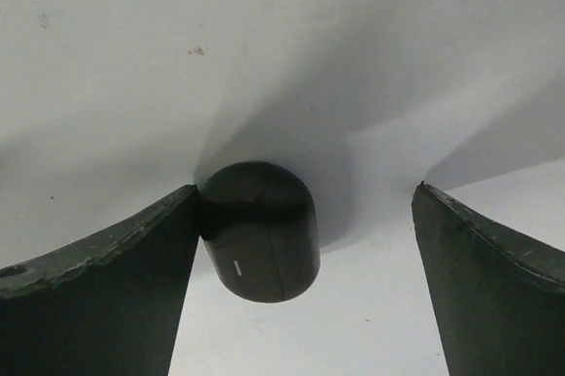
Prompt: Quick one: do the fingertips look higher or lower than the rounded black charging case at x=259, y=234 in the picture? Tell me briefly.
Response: The fingertips are higher in the picture.

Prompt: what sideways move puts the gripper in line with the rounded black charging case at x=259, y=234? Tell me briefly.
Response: Just about 16 millimeters left.

